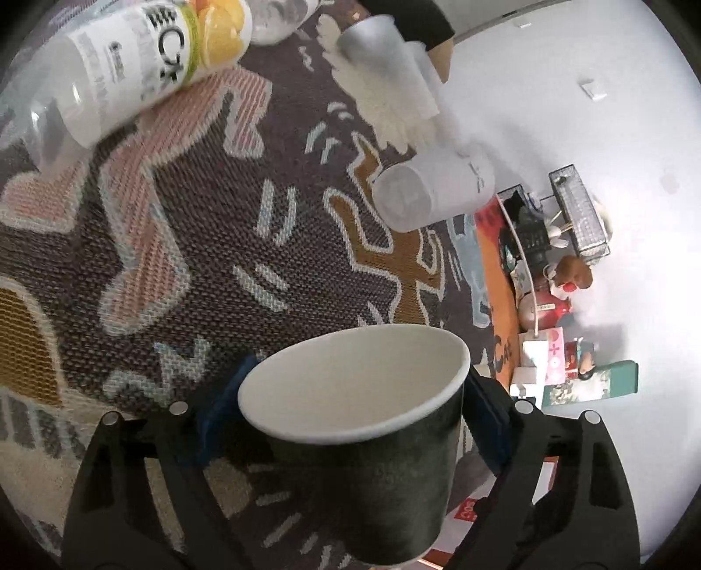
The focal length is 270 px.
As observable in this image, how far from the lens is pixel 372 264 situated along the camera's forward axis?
7.85 inches

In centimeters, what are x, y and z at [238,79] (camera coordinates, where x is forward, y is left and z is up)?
(14.5, 8.2, 14.9)

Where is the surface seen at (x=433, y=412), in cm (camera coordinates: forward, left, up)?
(7.2, -2.5, -4.0)

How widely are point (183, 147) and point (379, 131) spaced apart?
21.4 centimetres

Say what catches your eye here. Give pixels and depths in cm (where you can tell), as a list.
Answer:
- patterned cloth (197, 228): 11.4 cm
- dark paper cup (373, 443): 6.7 cm
- labelled bottle (131, 65)

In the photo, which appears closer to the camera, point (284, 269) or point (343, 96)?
point (284, 269)

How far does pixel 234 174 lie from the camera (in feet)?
0.438

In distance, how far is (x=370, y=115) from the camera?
0.849ft

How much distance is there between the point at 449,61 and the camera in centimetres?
41.2

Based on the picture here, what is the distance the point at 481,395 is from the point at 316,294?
105mm

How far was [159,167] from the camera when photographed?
102 mm

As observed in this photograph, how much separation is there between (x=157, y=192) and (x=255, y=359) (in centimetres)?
9.4

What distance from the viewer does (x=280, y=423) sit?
0.234ft

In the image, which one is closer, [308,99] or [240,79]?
[240,79]

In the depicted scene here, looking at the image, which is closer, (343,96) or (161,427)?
(161,427)

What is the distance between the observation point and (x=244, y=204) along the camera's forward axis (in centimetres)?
13.5

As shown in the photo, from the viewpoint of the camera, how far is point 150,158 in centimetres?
9.8

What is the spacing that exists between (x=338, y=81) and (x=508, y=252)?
563 millimetres
